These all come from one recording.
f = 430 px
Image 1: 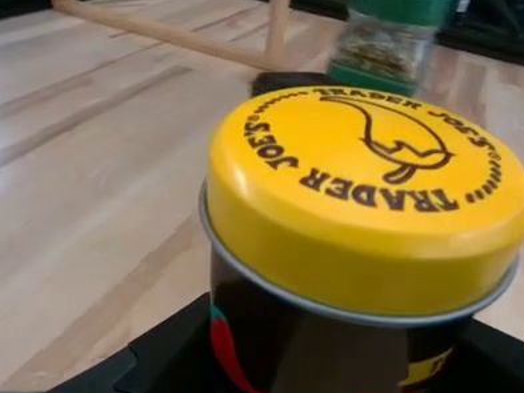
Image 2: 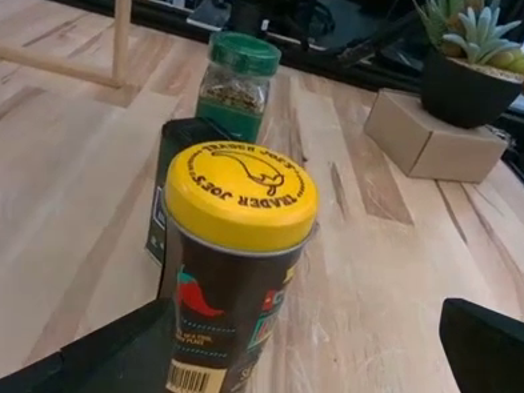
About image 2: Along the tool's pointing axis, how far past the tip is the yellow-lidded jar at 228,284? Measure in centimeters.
2.6 centimetres

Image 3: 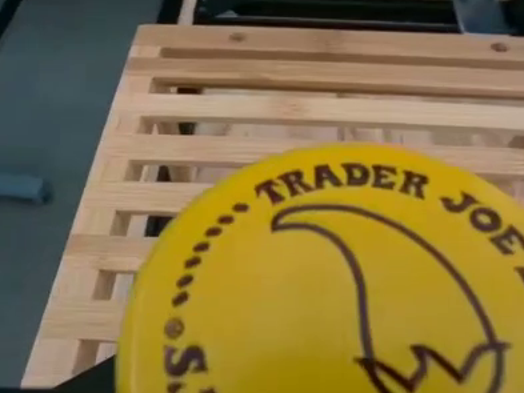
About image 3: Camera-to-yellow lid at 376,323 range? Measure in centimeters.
5.8 centimetres

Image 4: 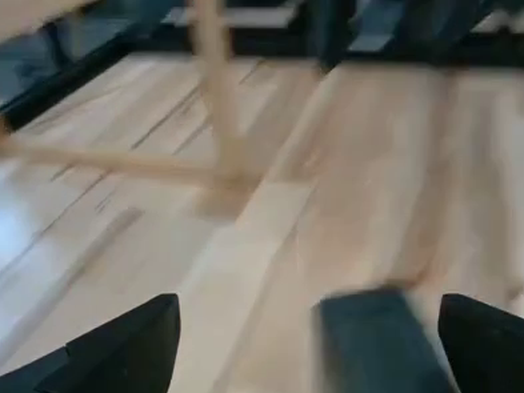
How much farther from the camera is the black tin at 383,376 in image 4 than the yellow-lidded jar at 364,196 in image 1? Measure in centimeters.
5.4 centimetres

